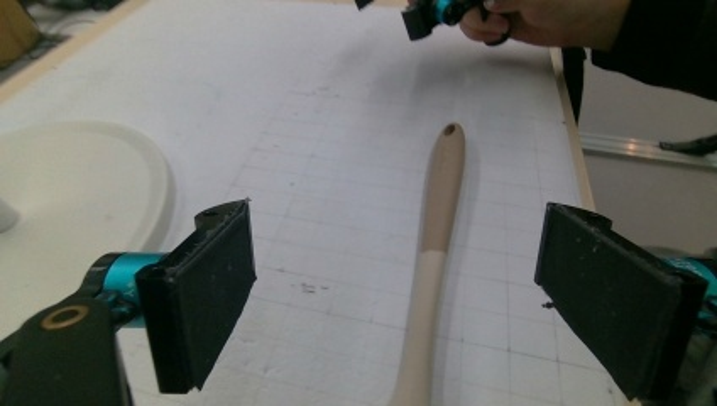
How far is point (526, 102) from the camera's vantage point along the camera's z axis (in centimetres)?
31.8

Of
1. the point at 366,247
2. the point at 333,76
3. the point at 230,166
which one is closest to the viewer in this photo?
the point at 366,247

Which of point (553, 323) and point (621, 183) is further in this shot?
point (621, 183)

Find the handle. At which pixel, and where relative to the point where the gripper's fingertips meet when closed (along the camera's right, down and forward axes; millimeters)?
(433,246), offset (36, 19, 108)

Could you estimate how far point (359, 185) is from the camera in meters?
0.262

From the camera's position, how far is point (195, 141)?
300mm

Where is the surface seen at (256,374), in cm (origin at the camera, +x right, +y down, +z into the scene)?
(-5.2, 8.6, 18.4)

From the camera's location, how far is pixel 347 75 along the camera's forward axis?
13.91 inches

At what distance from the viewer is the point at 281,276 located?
21.8cm

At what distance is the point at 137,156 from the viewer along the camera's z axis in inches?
10.77

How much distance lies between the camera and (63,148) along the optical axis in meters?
0.283

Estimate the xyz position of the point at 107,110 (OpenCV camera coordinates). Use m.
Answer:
(-0.228, -0.084, 0.331)

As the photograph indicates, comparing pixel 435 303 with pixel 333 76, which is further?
pixel 333 76

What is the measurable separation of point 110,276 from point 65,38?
7.421 feet

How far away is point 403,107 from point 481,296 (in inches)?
7.04

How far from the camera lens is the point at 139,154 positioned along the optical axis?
0.274 meters

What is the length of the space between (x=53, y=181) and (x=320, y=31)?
0.292m
